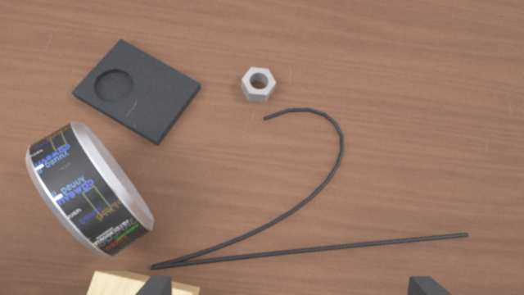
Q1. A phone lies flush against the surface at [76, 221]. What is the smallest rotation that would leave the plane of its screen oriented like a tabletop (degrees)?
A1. 34

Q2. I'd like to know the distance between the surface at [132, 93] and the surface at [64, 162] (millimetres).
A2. 112

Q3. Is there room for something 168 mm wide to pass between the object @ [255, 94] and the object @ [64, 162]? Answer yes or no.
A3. No.

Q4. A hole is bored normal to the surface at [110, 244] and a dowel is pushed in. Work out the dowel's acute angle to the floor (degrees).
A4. 21

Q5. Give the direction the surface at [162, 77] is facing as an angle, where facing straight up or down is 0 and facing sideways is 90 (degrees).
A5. 0

